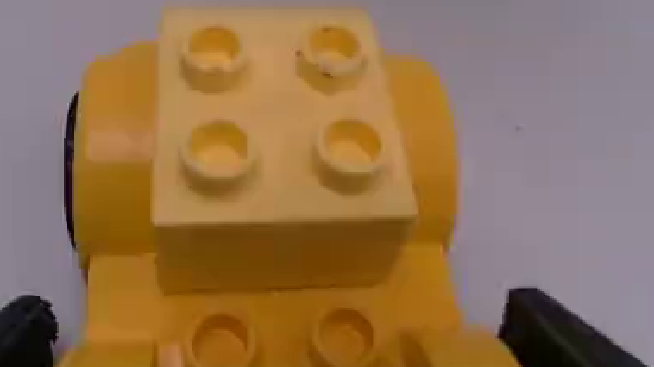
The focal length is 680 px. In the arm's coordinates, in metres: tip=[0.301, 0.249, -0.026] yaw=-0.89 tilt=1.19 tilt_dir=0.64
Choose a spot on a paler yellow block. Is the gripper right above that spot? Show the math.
Paler yellow block: at (285, 126)
Where the gripper would land: (281, 331)
Offset right in the picture ≈ -0.001 m
Offset up in the picture ≈ 0.018 m
Picture right, in the arm's axes = (cos(yaw), sin(yaw)) = (cos(-0.89), sin(-0.89)) = (0.629, -0.777)
Picture up, in the arm's axes = (-sin(yaw), cos(yaw)) = (0.777, 0.629)
Move = offset right × picture right + offset up × picture up = -0.001 × (0.629, -0.777) + 0.018 × (0.777, 0.629) = (0.013, 0.012) m
New position = tip + move = (0.301, 0.249) + (0.013, 0.012) = (0.314, 0.261) m
Distance to move = √(0.013² + 0.012²) = 0.018 m
Lined up (within 0.02 m)? 0.018 < 0.02, so yes
